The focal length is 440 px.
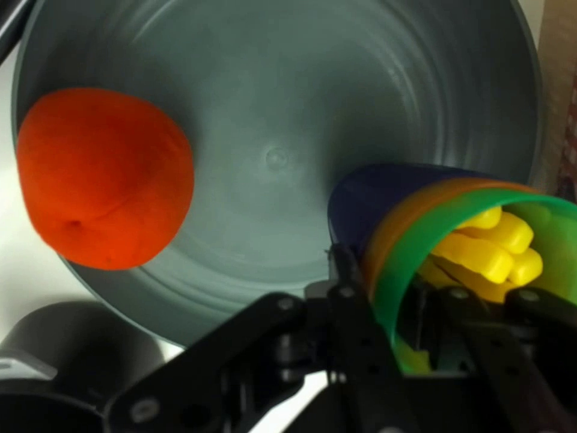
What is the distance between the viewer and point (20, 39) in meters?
0.197

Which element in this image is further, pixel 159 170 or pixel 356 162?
pixel 356 162

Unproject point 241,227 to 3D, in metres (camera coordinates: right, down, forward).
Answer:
(-0.029, 0.006, 0.265)

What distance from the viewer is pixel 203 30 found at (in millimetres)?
210

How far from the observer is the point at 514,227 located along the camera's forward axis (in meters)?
0.161

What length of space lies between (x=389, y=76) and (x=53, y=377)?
0.765 ft

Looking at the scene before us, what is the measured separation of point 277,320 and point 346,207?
92 millimetres

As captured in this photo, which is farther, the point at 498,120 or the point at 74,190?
the point at 498,120

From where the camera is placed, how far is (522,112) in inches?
8.25

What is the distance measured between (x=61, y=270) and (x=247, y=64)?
181mm

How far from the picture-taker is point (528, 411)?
0.076 meters

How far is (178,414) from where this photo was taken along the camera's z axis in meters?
0.084

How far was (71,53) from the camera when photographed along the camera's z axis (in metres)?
0.200

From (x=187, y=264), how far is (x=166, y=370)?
0.581 feet

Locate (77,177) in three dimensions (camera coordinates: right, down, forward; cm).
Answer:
(-7.9, -1.5, 16.5)

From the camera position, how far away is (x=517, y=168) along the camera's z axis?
0.223m

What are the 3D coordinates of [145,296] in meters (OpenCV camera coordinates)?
(-0.084, 0.047, 0.256)

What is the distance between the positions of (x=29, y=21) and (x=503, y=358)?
20.7 cm

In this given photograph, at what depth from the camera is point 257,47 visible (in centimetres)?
21.6

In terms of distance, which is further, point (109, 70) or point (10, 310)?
point (10, 310)

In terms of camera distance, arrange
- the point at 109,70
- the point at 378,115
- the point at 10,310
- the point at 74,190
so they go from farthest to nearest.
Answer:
the point at 10,310 → the point at 378,115 → the point at 109,70 → the point at 74,190

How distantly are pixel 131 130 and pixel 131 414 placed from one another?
12.5 centimetres

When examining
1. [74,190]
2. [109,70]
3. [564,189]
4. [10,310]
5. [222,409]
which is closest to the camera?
[222,409]
